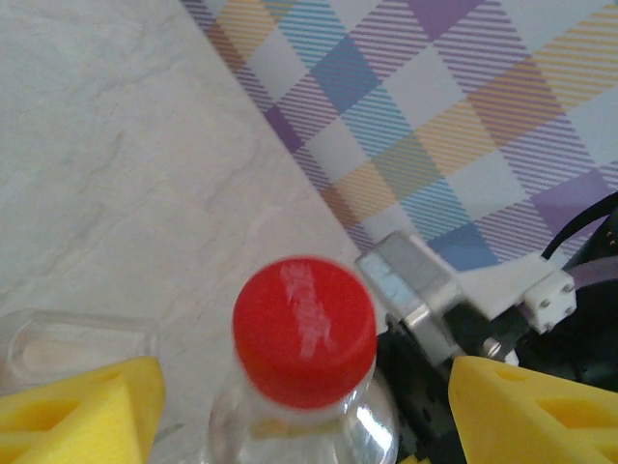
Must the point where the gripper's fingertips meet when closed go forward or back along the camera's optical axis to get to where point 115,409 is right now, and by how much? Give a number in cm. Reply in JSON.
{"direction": "back", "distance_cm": 2.2}

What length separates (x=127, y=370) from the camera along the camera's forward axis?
8.0cm

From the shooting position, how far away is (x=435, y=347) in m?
0.132

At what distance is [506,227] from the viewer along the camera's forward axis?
23.18 inches

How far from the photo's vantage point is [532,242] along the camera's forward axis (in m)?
0.581

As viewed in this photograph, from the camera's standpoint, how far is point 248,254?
482mm

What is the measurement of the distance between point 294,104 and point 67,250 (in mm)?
445

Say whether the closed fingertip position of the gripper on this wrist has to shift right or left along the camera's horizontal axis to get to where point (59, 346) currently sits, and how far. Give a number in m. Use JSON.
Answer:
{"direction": "left", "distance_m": 0.201}

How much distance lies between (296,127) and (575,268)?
56.8 centimetres

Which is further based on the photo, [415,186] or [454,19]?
[415,186]

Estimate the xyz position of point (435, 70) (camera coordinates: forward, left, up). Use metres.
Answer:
(0.533, -0.186, 0.231)

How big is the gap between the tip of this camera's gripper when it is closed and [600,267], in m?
0.137

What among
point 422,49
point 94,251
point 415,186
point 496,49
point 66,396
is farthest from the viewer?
point 415,186

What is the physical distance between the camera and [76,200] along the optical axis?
0.362 metres

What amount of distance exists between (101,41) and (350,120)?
36.6cm

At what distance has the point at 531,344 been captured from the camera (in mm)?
189

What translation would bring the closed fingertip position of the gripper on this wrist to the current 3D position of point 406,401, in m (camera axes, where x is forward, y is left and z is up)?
(0.080, -0.046, -0.042)

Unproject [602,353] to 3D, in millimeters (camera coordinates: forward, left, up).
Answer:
(171, -136, -55)

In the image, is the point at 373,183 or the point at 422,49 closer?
the point at 422,49

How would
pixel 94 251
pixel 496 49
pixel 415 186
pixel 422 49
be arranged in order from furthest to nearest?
pixel 415 186 > pixel 422 49 > pixel 496 49 > pixel 94 251

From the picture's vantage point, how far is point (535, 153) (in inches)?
20.59

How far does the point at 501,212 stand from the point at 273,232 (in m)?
0.353

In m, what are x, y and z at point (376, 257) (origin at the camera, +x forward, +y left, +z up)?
(0.152, -0.029, -0.010)

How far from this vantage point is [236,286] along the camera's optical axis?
45.0cm

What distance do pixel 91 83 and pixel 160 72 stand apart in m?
0.101

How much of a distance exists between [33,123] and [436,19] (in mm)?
496

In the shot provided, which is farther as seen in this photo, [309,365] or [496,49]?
[496,49]
